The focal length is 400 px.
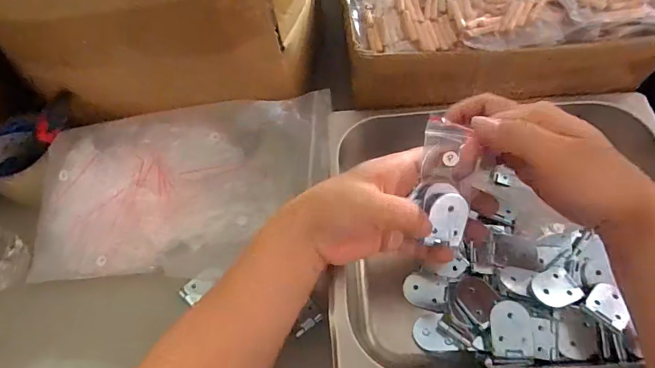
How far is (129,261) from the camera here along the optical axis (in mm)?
406

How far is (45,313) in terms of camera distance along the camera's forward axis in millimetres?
391

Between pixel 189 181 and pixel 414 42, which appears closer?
pixel 414 42

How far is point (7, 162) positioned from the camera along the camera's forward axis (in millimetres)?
451

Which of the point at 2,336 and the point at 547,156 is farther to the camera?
the point at 2,336

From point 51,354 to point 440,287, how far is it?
37.5 centimetres

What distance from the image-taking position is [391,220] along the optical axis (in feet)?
0.88

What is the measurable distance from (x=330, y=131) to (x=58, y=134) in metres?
0.27

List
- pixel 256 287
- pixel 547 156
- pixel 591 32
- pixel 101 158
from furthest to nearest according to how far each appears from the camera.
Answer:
pixel 101 158
pixel 591 32
pixel 256 287
pixel 547 156

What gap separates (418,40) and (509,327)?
26.5cm

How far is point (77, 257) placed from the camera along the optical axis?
0.39 meters

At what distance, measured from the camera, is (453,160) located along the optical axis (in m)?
0.28

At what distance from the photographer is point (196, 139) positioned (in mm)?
430

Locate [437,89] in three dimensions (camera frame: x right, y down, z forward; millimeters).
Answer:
(109, -94, 394)

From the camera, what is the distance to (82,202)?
1.305ft

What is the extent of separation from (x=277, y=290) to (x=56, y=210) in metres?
0.25

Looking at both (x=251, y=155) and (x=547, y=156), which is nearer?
(x=547, y=156)

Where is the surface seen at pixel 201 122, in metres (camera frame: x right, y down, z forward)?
(-0.135, -0.066, 0.427)

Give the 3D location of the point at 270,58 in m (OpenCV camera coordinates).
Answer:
(-0.055, -0.120, 0.383)

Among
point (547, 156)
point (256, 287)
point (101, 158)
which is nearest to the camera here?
point (547, 156)

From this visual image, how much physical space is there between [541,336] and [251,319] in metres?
0.23

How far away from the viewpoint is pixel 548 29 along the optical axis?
1.205ft

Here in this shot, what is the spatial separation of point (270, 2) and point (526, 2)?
0.23 m
